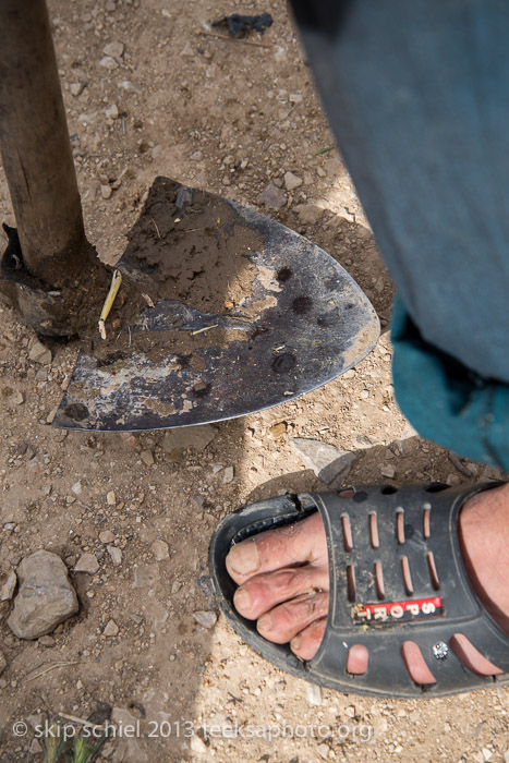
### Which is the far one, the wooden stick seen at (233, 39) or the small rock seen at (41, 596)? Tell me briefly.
Farther: the wooden stick

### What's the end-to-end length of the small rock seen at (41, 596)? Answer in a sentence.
I'd say 4 cm.

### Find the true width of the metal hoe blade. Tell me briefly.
Something like 16 cm.

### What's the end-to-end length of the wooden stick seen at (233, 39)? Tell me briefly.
Estimated 5 cm.

